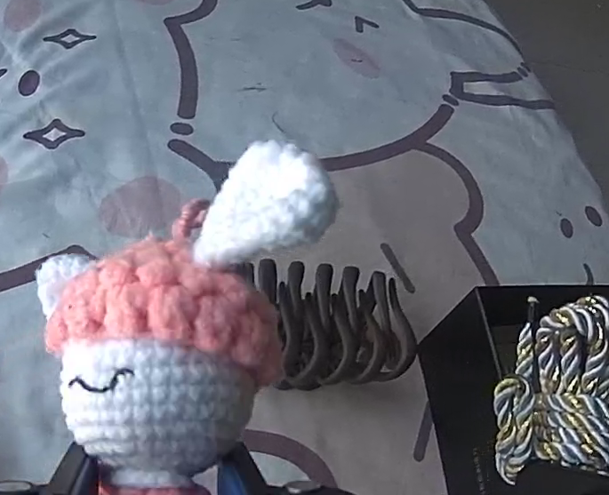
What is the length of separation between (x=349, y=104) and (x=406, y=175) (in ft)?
0.235

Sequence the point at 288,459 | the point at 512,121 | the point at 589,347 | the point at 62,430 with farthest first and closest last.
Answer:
the point at 512,121 → the point at 288,459 → the point at 62,430 → the point at 589,347

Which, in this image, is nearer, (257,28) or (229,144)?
(229,144)

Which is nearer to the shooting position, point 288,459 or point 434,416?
point 288,459

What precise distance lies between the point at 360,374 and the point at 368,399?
1.67 inches

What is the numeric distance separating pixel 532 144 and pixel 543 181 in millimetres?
40

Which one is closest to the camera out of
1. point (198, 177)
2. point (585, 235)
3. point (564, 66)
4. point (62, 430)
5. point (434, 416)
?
point (62, 430)

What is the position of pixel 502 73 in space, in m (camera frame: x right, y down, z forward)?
(0.189, -0.161, 0.587)

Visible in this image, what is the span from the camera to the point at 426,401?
36.7cm

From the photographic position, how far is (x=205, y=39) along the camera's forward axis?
488 mm

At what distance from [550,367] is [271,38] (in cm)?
39.0

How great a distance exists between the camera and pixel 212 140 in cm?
42.7

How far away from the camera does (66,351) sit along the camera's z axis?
5.31 inches

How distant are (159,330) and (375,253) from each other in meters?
0.291

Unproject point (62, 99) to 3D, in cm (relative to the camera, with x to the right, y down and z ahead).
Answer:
(-15.6, -10.0, 41.1)

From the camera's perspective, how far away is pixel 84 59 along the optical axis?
0.439 m

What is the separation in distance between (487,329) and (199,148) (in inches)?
8.39

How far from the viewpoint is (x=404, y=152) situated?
1.559 feet

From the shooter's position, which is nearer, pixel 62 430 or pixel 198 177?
pixel 62 430

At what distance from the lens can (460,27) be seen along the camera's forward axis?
60.8 cm

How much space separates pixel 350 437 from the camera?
342 millimetres

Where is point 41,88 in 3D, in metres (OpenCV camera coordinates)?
(-0.172, -0.110, 0.413)

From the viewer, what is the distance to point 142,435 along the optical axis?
12.7cm
